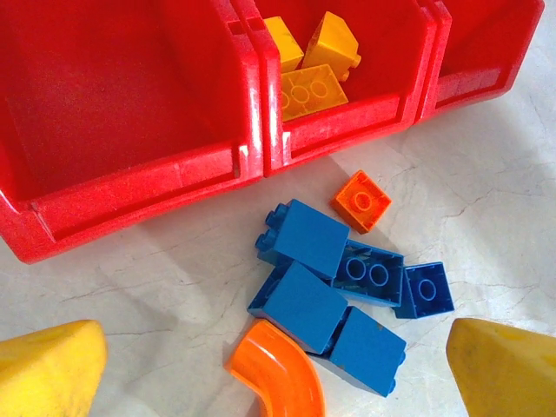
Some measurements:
- Suppose a tracker confused the two and placed the curved orange lego near (269,362) at the small orange brick near (360,203)'s location. In the image, is its error toward the left or right?
A. right B. left
- A. right
- To guide a person at the camera from the curved orange lego near (269,362) to the small orange brick near (360,203), do I say go left or right?
A. left B. right
- B. right
